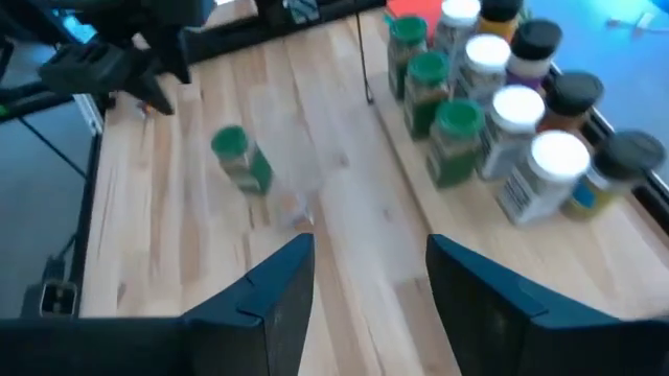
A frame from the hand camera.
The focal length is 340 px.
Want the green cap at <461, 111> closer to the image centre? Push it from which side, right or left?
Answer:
right
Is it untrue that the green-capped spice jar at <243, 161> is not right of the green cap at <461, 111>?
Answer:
no
